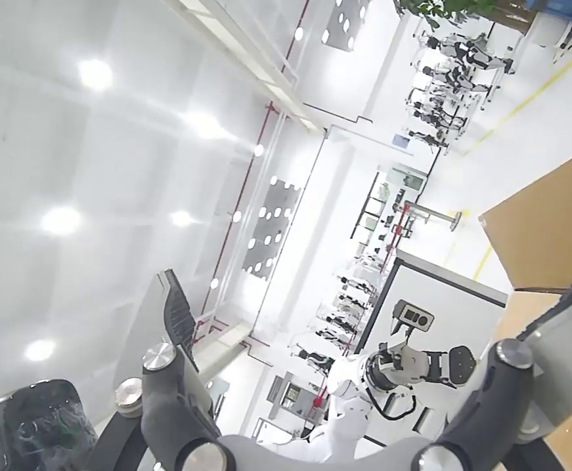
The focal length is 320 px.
the surface at (489, 12) distance from viewpoint ... 2.5 m
the surface at (71, 51) distance from viewpoint ... 3.2 m
the surface at (155, 246) distance from viewpoint ... 4.8 m
the surface at (528, 81) distance from viewpoint ... 2.9 m
